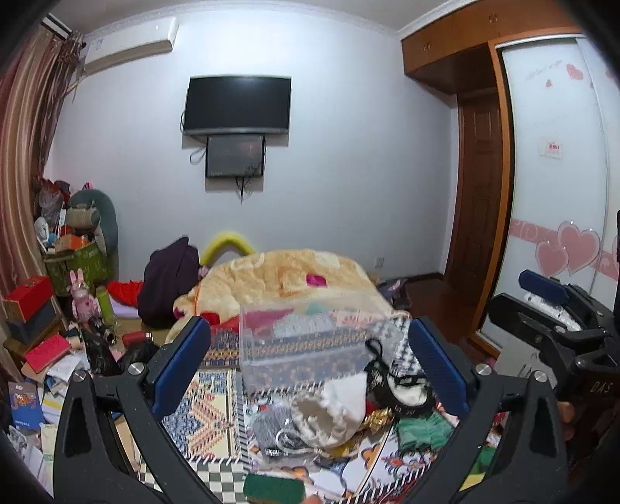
Question: Can you tell how far point x=371, y=151 is from the camera in m? Number only.
Answer: 1.79

Question: I need to know which is nearer the camera, point x=264, y=144 or point x=311, y=197.
Answer: point x=264, y=144

Question: Give the depth of point x=398, y=104 relative to the camera. (in m) Number only.
Answer: 1.72

Question: I'm trying to tell which is farther from the camera, point x=271, y=317 or point x=351, y=238.
Answer: point x=351, y=238

Question: 0.1 meters: is point x=298, y=403 farther than that from the camera? Write 1 for yes and 0 for no.
Answer: 1

Question: what's the real distance point x=264, y=144 to point x=371, y=151
(in m) Number only.
Answer: 0.87

